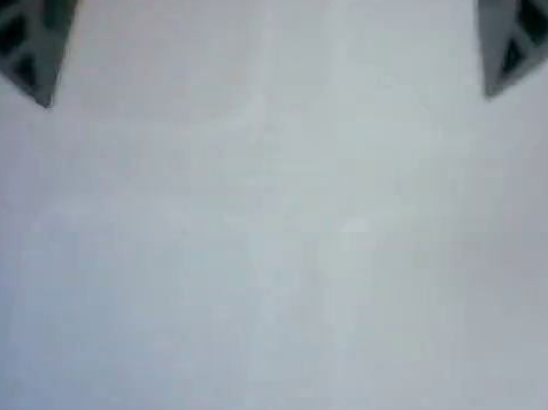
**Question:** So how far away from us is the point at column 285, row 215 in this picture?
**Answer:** 22.9 cm

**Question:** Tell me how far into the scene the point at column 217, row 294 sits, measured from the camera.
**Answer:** 23.7 cm

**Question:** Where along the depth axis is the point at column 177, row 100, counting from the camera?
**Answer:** 23.4 cm

